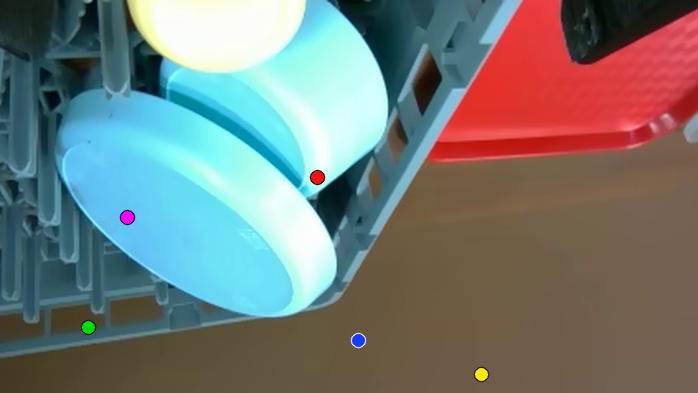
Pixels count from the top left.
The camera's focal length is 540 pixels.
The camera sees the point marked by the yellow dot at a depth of 60.5 cm.
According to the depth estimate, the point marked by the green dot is 47.3 cm from the camera.
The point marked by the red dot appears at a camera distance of 26.7 cm.
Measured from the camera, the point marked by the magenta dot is 31.4 cm away.
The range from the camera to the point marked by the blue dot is 59.8 cm.
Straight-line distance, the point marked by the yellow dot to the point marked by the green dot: 42.0 cm.
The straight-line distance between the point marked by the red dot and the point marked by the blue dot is 37.4 cm.
